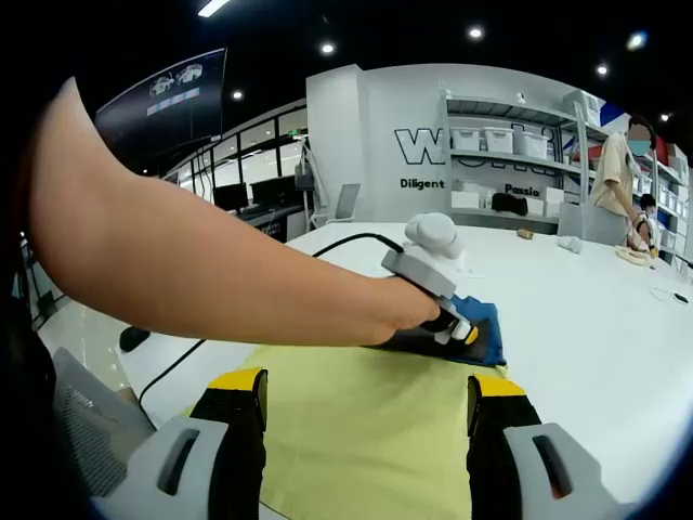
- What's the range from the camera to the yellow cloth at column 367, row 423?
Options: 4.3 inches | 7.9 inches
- 7.9 inches
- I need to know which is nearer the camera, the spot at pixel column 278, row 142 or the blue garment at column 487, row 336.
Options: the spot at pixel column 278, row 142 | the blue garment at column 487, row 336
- the blue garment at column 487, row 336
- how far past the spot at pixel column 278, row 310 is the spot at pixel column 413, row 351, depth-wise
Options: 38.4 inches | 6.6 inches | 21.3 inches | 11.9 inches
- 6.6 inches
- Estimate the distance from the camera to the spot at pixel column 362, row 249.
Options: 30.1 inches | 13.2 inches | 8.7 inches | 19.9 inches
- 30.1 inches
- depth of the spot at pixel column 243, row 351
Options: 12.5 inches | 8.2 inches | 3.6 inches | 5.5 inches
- 12.5 inches
